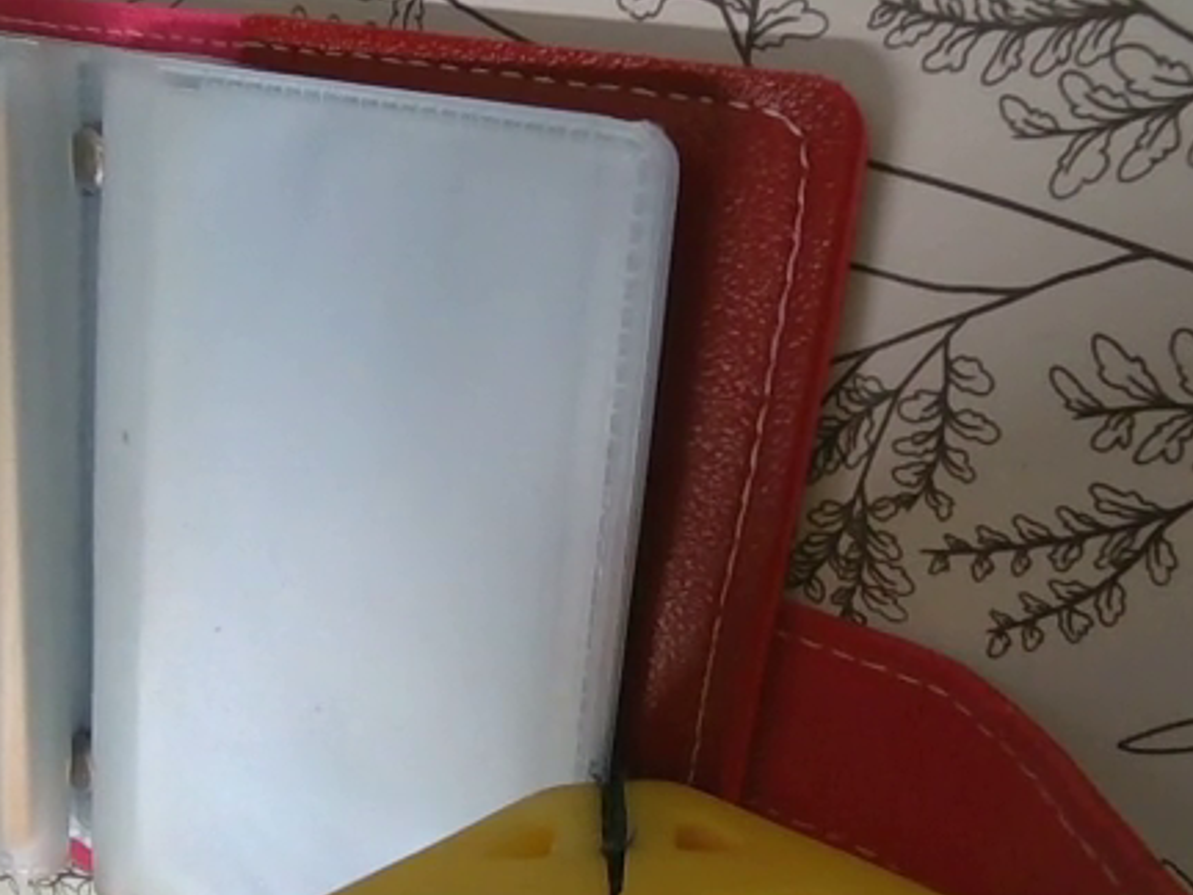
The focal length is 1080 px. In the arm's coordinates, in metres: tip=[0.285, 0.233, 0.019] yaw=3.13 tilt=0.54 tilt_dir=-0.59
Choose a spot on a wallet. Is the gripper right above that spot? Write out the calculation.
Wallet: at (827, 725)
Spot straight below the gripper: (648, 799)
Error right in the image ≈ 0.017 m
Error up in the image ≈ 0.011 m
Image right, in the arm's axes = (cos(yaw), sin(yaw)) = (cos(3.13), sin(3.13)) = (-1.000, 0.012)
Image up, in the arm's axes = (-sin(yaw), cos(yaw)) = (-0.012, -1.000)
Move = error right × image right + error up × image up = 0.017 × (-1.000, 0.012) + 0.011 × (-0.012, -1.000) = (-0.017, -0.011) m
Goal = tip + move = (0.285, 0.233) + (-0.017, -0.011) = (0.268, 0.222) m
Length of the move = √((-0.017)² + (-0.011)²) = 0.02025 m
Lined up (within 0.02 m)? 0.02025 ≥ 0.02, so no
